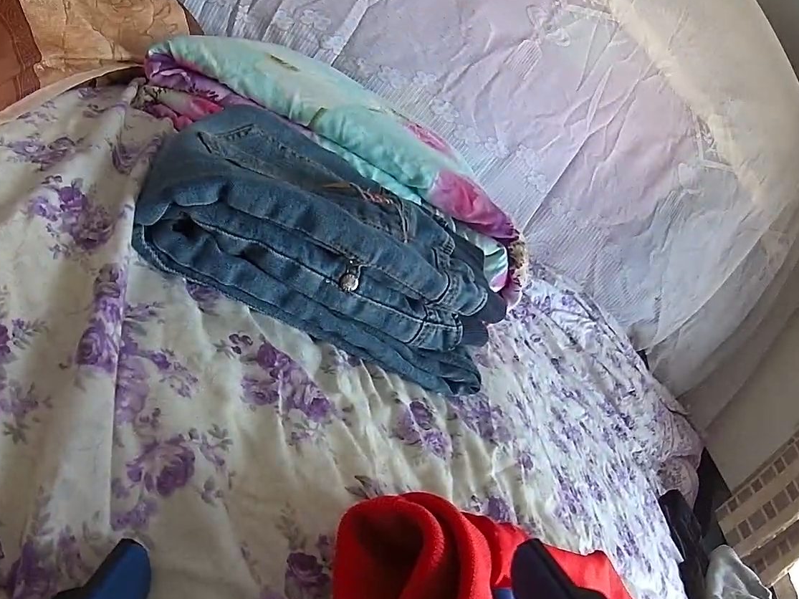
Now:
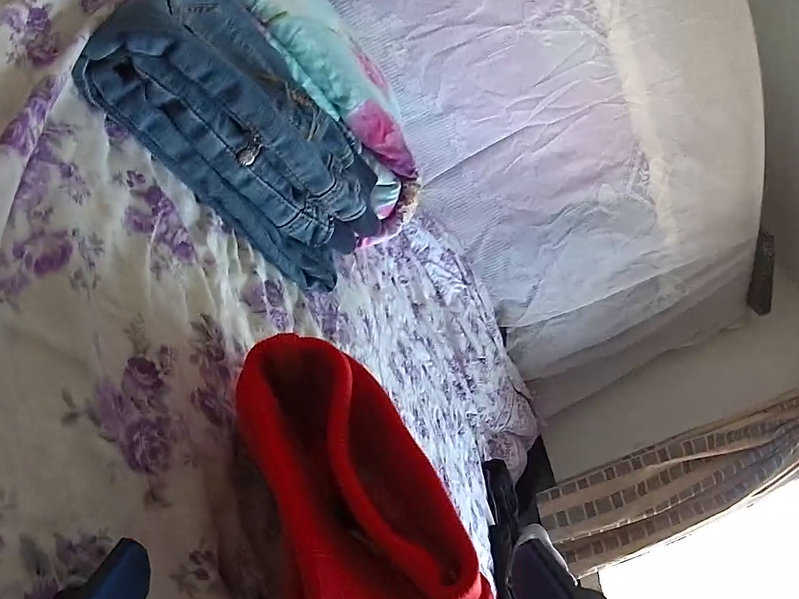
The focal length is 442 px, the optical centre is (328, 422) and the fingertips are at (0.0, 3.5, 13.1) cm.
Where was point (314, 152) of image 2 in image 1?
[416, 255]
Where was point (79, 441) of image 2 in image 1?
out of view
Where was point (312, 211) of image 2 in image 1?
[436, 316]
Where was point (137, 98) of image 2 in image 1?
[211, 253]
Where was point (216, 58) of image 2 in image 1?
[276, 186]
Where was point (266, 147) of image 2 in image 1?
[366, 267]
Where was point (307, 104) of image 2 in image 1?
[388, 201]
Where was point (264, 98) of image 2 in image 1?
[344, 213]
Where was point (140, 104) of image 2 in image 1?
[218, 258]
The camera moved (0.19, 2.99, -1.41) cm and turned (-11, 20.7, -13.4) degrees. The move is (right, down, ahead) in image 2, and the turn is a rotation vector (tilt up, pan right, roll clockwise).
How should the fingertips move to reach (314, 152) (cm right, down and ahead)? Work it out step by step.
Same point in image 1: (416, 255)
Lens distortion: too large to triangulate
Depth ≈ 22.5 cm
Right of the camera ≈ -0.8 cm
Down from the camera ≈ -15.9 cm
Offset = (right, down, depth) - fingertips = (-0.8, -15.9, 22.5) - (0.0, 3.5, 13.1) = (-0.8, -19.4, 9.4) cm
Would closing now pinch that exact spot? no
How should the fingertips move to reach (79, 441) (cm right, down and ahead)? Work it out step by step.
Same point in image 1: out of view, so can't triangulate
Depth ≈ 11.2 cm
Right of the camera ≈ -7.1 cm
Down from the camera ≈ 0.5 cm
Offset = (right, down, depth) - fingertips = (-7.1, 0.5, 11.2) - (0.0, 3.5, 13.1) = (-7.1, -3.0, -1.9) cm
Would closing now pinch that exact spot? no
